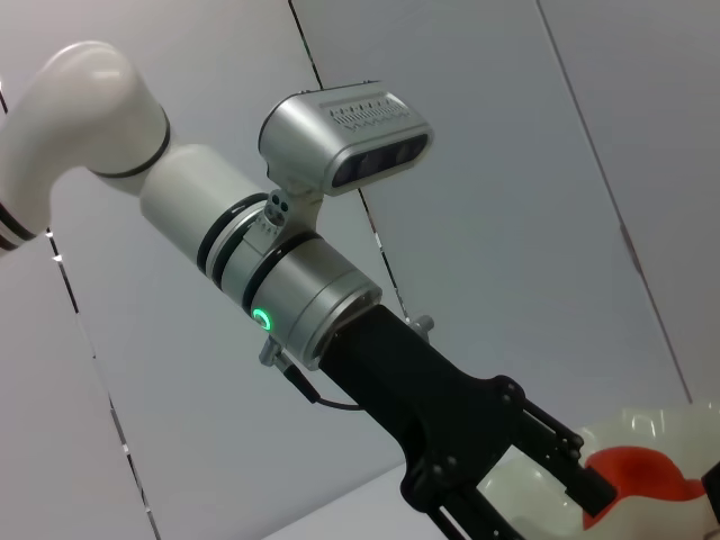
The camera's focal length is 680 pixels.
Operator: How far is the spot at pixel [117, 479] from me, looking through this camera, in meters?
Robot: 0.80 meters
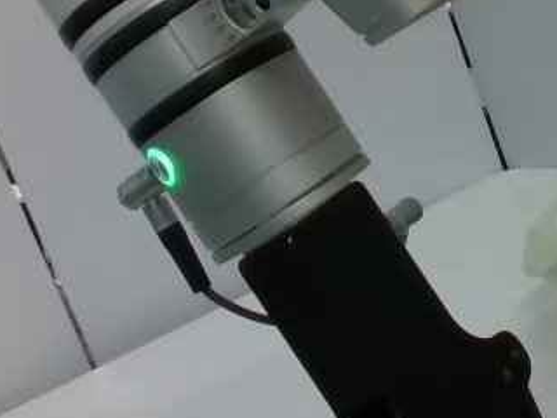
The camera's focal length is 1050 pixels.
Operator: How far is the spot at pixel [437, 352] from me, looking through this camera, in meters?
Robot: 0.31 meters
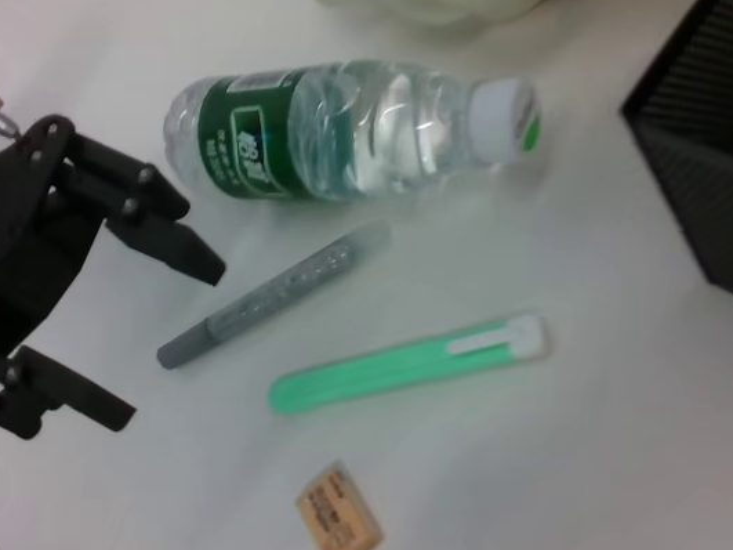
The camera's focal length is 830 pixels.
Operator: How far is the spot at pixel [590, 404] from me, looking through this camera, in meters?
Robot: 0.30 meters
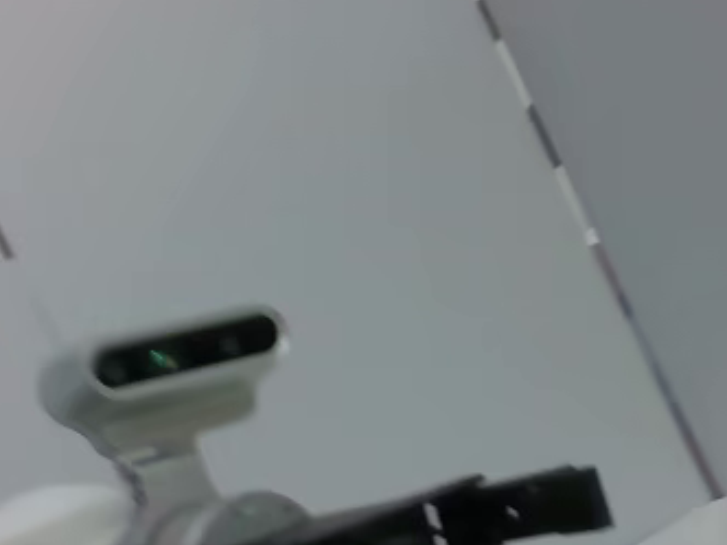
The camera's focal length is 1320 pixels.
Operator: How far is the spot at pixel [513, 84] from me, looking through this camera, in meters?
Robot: 1.02 meters
